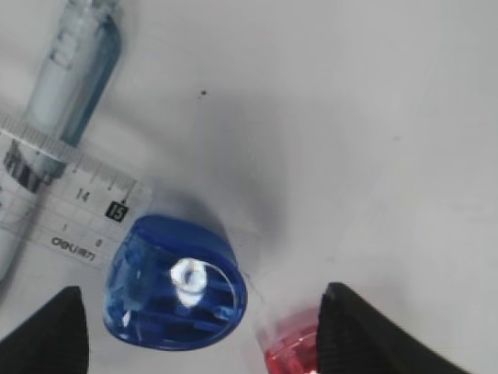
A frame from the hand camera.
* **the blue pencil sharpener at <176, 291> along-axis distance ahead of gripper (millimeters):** 8
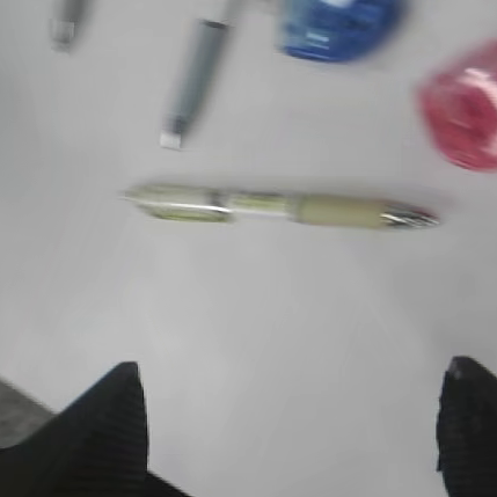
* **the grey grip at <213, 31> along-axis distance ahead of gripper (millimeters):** 143
